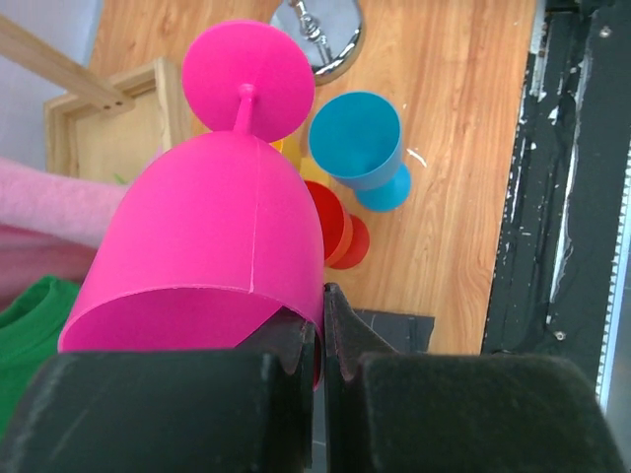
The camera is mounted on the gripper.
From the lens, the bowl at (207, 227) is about 10.1 centimetres away.
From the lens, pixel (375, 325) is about 44.9 centimetres away.
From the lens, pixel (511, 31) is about 47.3 centimetres away.
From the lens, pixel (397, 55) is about 51.2 centimetres away.
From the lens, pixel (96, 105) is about 60.3 centimetres away.
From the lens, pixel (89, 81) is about 54.6 centimetres away.
